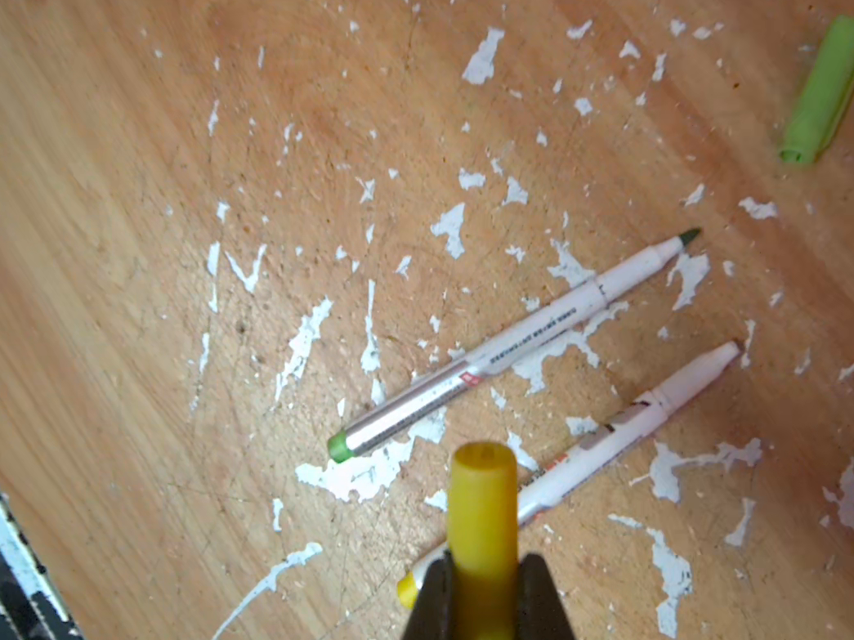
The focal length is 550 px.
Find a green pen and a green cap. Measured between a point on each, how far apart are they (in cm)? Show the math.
Green pen: pixel (508, 340), depth ≈ 17.5 cm
Green cap: pixel (822, 91), depth ≈ 16.9 cm
Difference across the image ≈ 12.0 cm
Depth difference = 17.5 − 16.9 = 0.6 cm
Straight-line distance = √(difference across the image² + depth difference²) = √(12.0² + 0.6²) = 12.0 cm
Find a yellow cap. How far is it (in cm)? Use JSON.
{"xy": [485, 517], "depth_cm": 8.7}
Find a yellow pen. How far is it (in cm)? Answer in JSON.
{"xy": [641, 417], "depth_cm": 17.0}
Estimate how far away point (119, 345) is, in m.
0.20
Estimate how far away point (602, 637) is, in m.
0.18
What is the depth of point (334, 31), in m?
0.20
